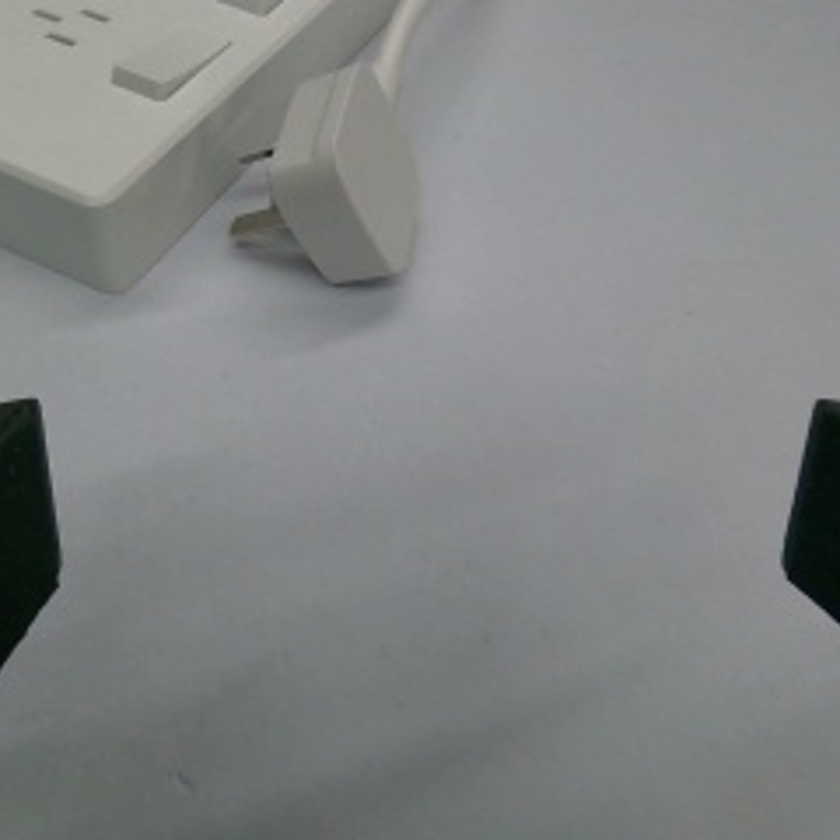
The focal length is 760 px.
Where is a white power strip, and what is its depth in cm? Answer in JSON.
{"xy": [57, 120], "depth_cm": 15.9}
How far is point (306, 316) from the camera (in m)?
0.166
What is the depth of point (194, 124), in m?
0.165
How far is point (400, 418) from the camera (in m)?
0.153
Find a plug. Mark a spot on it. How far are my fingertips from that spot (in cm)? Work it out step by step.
Where the fingertips would meet: pixel (440, 464), depth ≈ 11.2 cm
Plug: pixel (341, 166), depth ≈ 14.5 cm
Forward = object depth - fingertip depth = 14.5 - 11.2 = 3.3 cm
Right of the fingertips ≈ -1.6 cm
Down from the fingertips ≈ -5.5 cm
Straight-line distance = √(forward² + right² + down²) = √(3.3² + (-1.6)² + (-5.5)²) = 6.6 cm
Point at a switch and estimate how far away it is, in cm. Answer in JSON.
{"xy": [155, 71], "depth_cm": 16.7}
